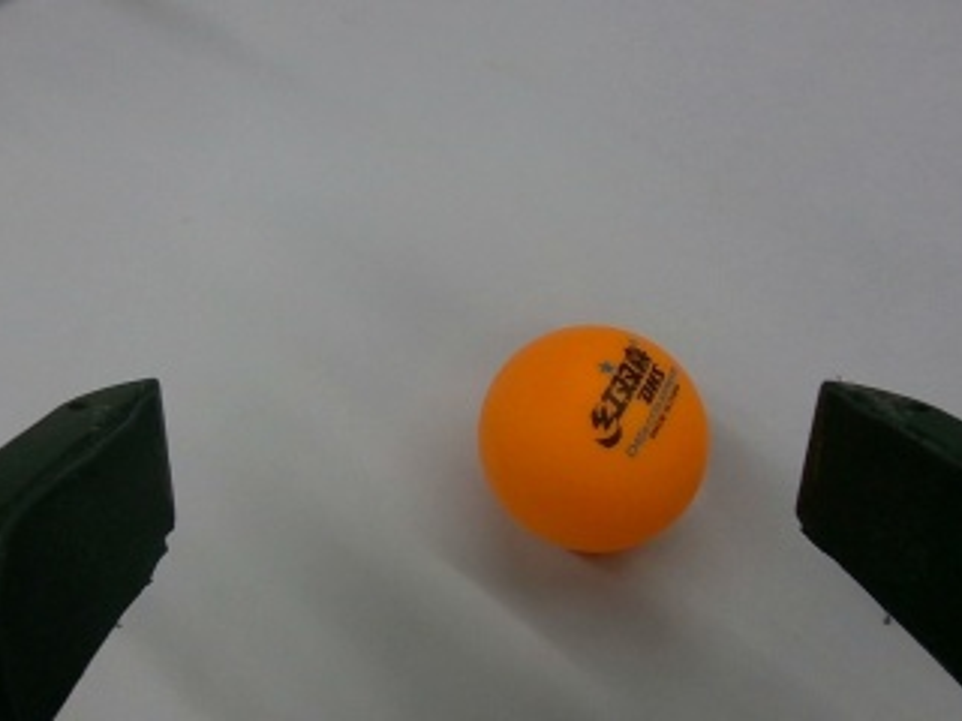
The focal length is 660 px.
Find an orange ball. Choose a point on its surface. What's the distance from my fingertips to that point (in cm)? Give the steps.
Where the fingertips would meet: pixel (480, 397), depth ≈ 11.2 cm
Orange ball: pixel (590, 425), depth ≈ 9.8 cm
Ahead = object depth - fingertip depth = 9.8 - 11.2 = -1.4 cm
Right of the fingertips ≈ 1.5 cm
Down from the fingertips ≈ 0.3 cm
Total distance = √(ahead² + right² + down²) = √((-1.4)² + 1.5² + 0.3²) = 2.1 cm
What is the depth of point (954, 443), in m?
0.071
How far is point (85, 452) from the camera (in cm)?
6.8
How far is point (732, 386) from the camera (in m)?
0.143
